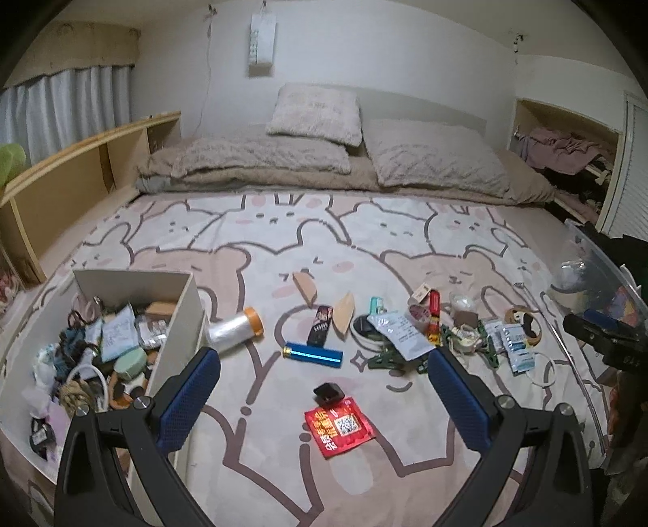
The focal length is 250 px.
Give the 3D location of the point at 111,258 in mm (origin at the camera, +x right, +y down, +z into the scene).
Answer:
(-541, -50, 474)

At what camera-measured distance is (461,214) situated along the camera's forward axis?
754 mm

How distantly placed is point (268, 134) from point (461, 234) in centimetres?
80.2

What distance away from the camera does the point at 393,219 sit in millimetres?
683

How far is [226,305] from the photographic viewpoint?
41.8 centimetres

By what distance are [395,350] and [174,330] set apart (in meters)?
0.280

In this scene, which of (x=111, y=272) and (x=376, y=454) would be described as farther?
(x=111, y=272)

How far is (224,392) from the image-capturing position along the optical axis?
285 millimetres

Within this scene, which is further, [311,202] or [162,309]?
[311,202]

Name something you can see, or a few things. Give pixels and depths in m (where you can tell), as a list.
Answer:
- film roll (235,330)
- bed (405,243): 0.591 m
- container (178,324): 0.245 m
- red packet (339,427): 0.253 m
- blue tube (313,355): 0.333 m
- small black box (329,393): 0.274 m

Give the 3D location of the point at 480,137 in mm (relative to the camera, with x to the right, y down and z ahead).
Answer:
(812, -718, 932)

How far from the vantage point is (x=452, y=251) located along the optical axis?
0.580 m

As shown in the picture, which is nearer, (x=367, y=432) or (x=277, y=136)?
(x=367, y=432)

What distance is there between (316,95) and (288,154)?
13.93 inches

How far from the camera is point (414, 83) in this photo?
3.066 ft

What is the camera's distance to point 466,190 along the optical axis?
2.844 ft

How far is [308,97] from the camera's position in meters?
0.857

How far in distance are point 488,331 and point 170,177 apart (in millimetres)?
1065
